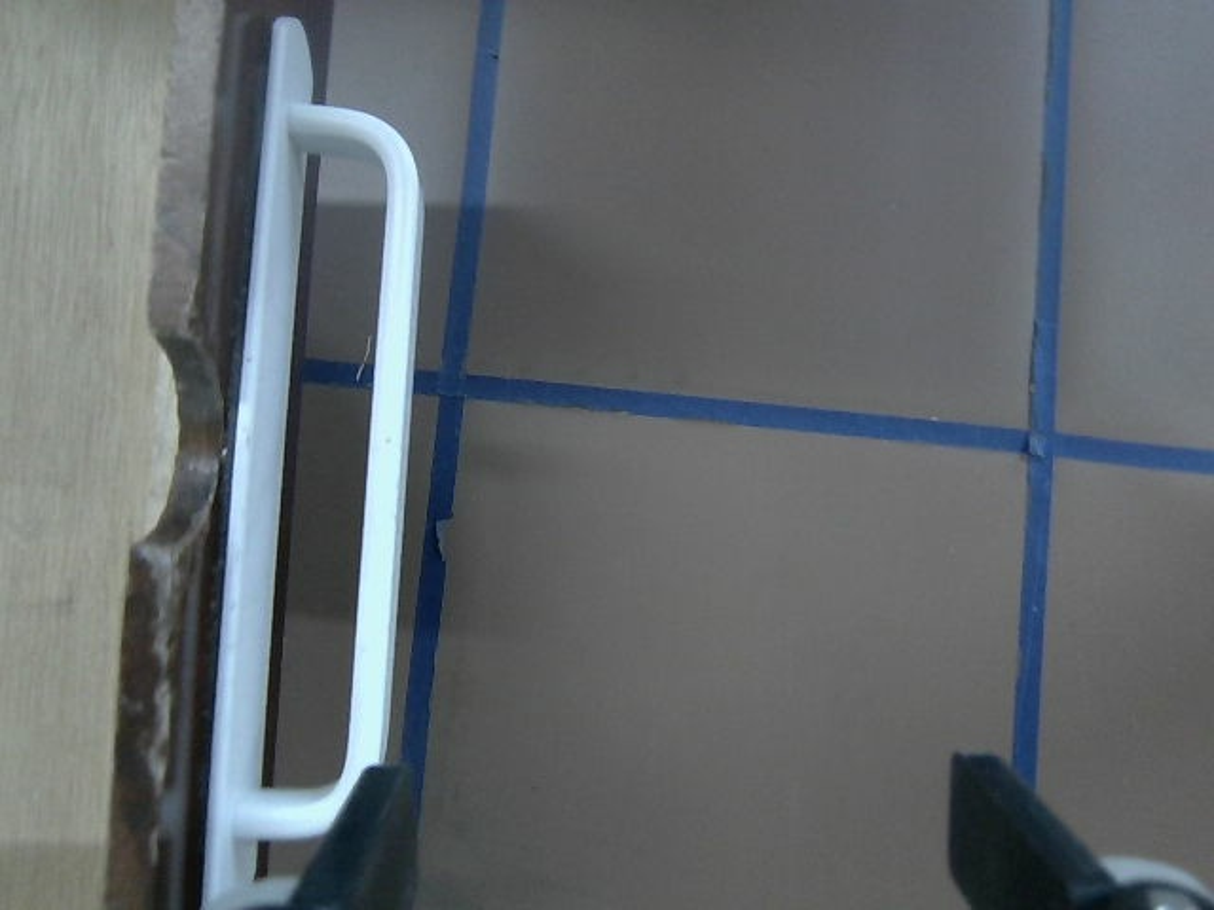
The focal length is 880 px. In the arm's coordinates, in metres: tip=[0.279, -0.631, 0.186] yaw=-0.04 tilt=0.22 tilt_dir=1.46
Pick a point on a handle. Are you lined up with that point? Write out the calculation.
Handle: at (247, 814)
Spot straight below the gripper: (636, 662)
Offset right in the image ≈ -0.091 m
Offset up in the image ≈ -0.015 m
Image right, in the arm's axes = (cos(yaw), sin(yaw)) = (cos(-0.04), sin(-0.04)) = (0.999, -0.040)
Image up, in the arm's axes = (-sin(yaw), cos(yaw)) = (0.040, 0.999)
Move = offset right × image right + offset up × image up = -0.091 × (0.999, -0.040) + (-0.015) × (0.040, 0.999) = (-0.092, -0.011) m
Target = tip + move = (0.279, -0.631) + (-0.092, -0.011) = (0.187, -0.642) m
Length of the move = √((-0.092)² + (-0.011)²) = 0.093 m
Lined up (within 0.02 m)? 0.093 ≥ 0.02, so no
